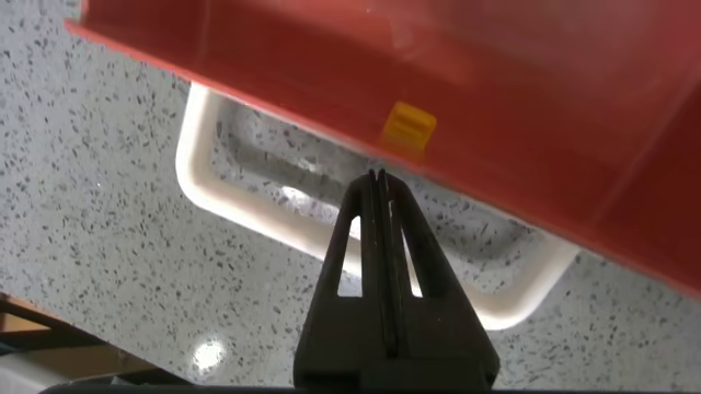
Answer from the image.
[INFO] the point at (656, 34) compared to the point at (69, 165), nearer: the point at (656, 34)
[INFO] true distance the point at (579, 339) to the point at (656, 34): 141 millimetres
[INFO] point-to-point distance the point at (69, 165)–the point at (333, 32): 152 millimetres
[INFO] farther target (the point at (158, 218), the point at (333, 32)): the point at (158, 218)
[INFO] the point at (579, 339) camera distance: 178 millimetres
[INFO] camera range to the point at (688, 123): 133 millimetres
